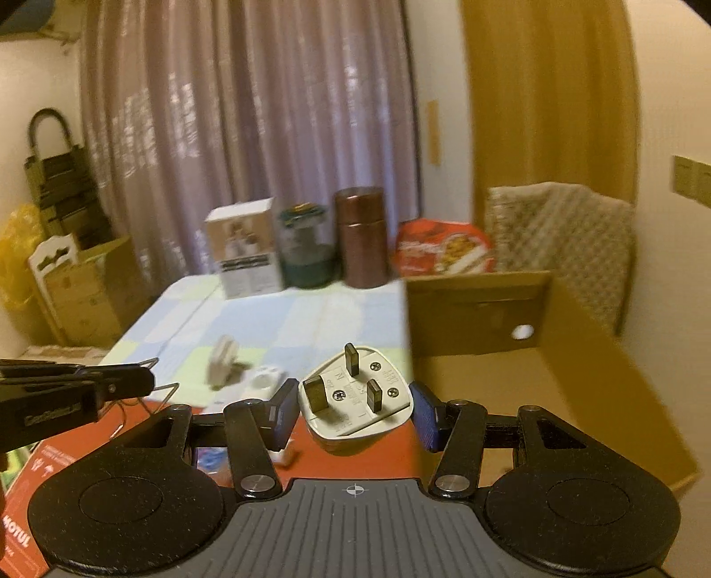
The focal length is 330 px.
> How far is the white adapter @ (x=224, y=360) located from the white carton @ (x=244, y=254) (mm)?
~287 millimeters.
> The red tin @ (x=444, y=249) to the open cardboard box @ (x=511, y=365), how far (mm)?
~281 millimeters.
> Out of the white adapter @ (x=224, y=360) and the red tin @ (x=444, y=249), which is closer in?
The white adapter.
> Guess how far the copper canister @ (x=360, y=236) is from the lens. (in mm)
~641 millimeters.
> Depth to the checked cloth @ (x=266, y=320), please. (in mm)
~614 millimeters.
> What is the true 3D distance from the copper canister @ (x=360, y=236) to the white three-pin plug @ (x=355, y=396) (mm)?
~542 millimeters.
